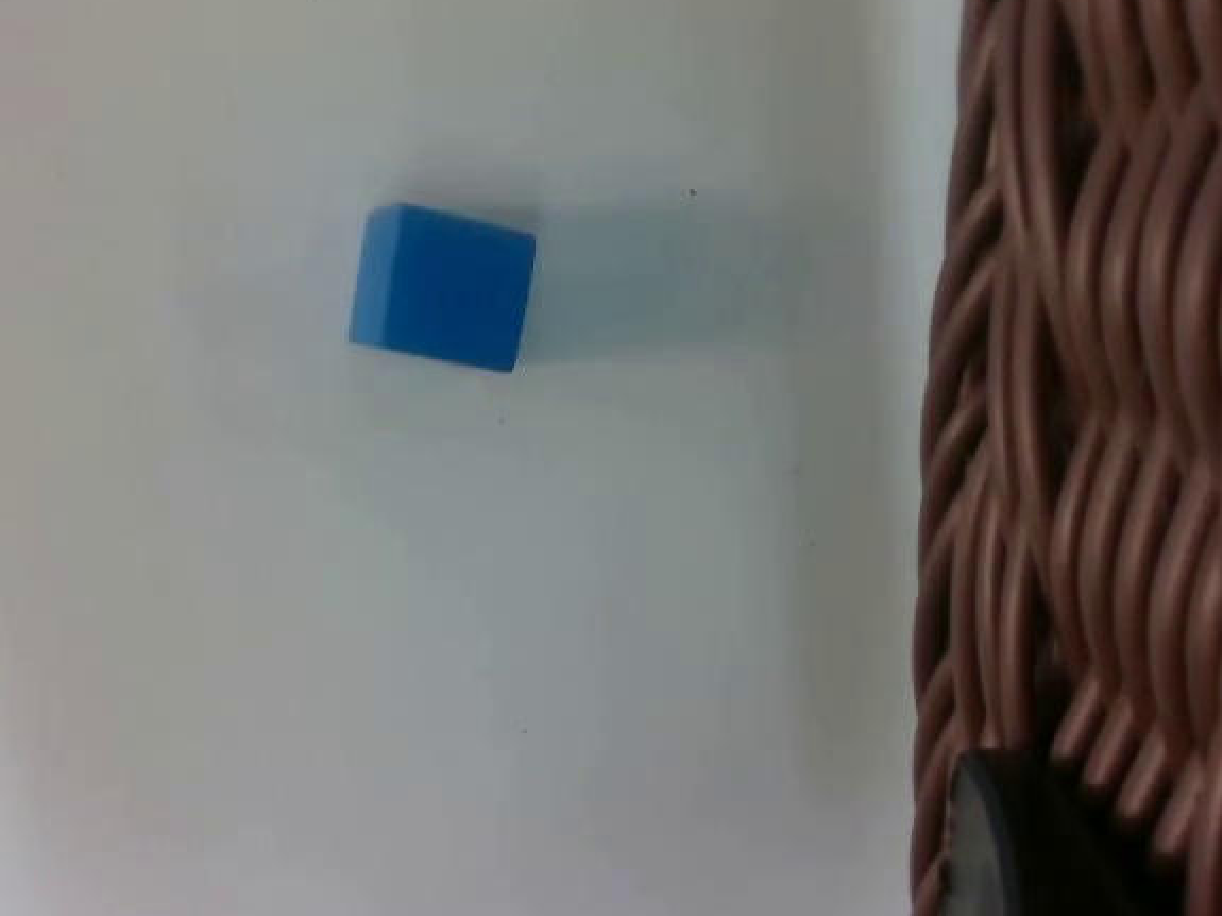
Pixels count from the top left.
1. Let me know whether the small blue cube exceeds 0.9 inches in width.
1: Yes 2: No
1
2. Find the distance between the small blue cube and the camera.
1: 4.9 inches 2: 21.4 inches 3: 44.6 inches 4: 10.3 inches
4
